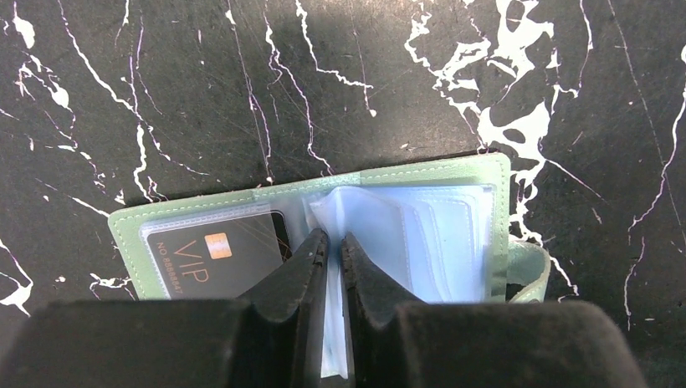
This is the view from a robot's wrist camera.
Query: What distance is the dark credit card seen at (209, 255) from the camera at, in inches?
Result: 5.9 inches
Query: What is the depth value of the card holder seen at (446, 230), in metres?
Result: 0.149 metres
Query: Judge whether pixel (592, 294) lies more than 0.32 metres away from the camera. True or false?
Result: false
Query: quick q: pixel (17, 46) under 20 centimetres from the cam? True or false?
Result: true
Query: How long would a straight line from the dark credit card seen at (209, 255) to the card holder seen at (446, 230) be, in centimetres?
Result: 9.9 centimetres
